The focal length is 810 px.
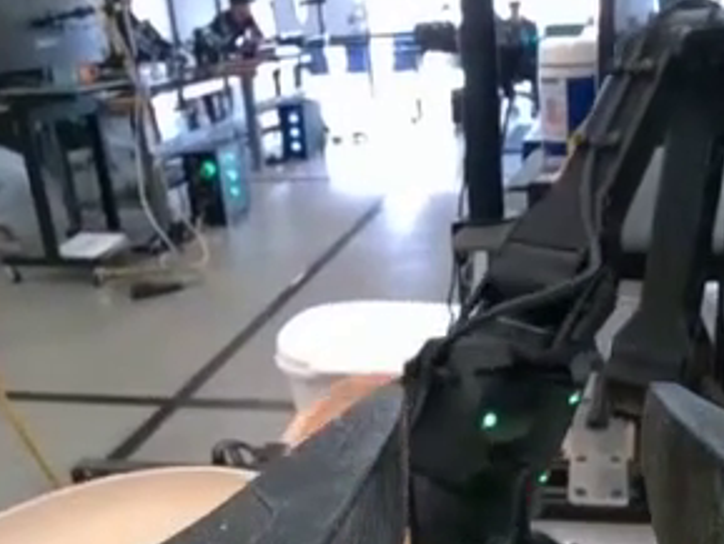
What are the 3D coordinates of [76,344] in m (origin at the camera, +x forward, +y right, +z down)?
(3.366, -1.120, 0.292)

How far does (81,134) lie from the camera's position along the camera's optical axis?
4396 mm

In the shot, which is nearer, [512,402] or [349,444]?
[349,444]

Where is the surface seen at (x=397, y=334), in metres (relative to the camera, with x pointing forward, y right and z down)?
(1.658, 0.076, 0.128)

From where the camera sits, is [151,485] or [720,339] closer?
[151,485]

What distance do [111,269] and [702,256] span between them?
147.55 inches

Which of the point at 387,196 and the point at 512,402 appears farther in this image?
the point at 387,196

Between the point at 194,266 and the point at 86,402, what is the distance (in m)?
1.344

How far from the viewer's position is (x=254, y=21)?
16.785 feet

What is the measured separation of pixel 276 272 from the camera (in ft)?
13.104

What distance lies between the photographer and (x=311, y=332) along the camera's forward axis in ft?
5.643

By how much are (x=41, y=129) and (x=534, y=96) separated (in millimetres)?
3435

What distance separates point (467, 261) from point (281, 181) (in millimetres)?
4655

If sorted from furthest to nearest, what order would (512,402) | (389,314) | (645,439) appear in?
1. (389,314)
2. (512,402)
3. (645,439)

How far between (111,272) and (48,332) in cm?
55.4

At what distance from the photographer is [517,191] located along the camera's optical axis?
3.514ft

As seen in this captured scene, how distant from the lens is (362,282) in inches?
148.17

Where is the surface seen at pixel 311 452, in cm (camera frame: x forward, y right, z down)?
(8.5, -0.5, 1.9)

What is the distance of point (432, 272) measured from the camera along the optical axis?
3.797m

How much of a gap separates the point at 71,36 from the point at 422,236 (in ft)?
6.491

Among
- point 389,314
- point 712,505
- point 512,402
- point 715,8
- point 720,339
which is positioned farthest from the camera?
point 389,314

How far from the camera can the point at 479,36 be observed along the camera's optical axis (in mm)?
993

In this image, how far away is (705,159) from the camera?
0.577 metres
